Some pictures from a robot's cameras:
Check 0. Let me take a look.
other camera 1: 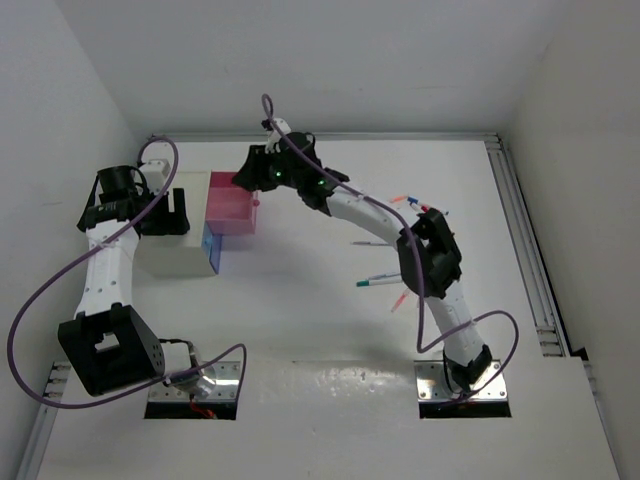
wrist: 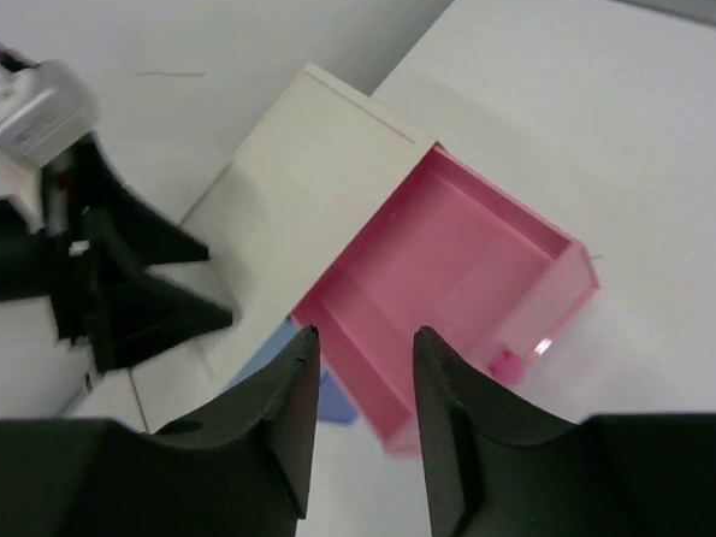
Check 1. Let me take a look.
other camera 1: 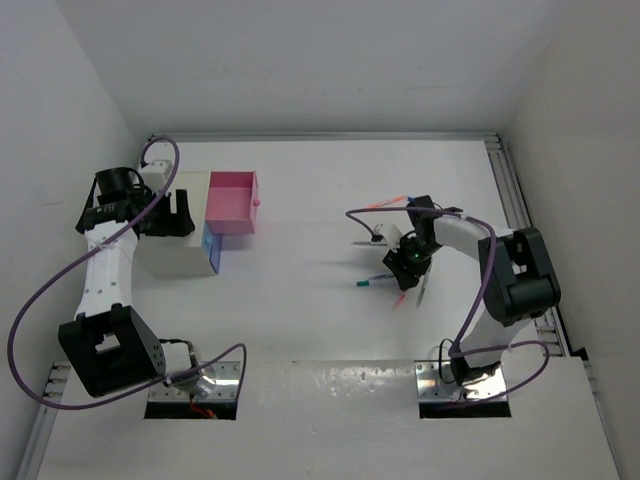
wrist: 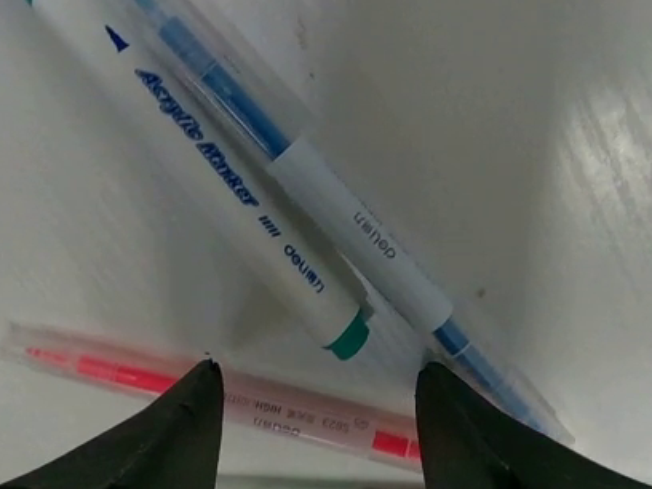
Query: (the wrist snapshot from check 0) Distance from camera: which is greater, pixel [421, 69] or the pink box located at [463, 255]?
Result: pixel [421, 69]
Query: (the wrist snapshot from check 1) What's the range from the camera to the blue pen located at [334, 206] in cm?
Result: 12.6
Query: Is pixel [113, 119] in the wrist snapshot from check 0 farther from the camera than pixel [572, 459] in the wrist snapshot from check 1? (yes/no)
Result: yes
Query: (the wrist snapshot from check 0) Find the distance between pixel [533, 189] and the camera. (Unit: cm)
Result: 42.3
